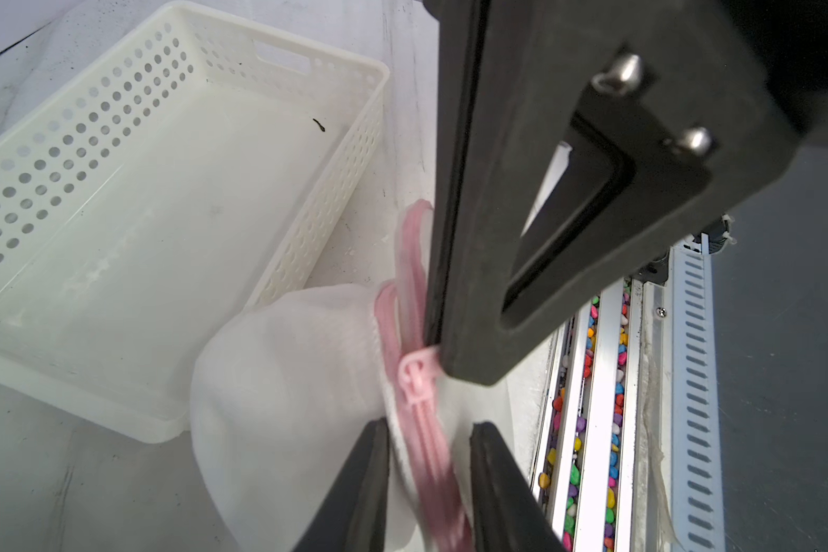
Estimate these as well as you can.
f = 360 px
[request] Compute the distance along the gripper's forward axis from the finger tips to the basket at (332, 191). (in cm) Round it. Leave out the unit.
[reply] 24
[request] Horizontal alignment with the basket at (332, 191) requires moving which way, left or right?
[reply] left
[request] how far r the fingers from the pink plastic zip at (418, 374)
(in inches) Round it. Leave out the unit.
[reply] 1
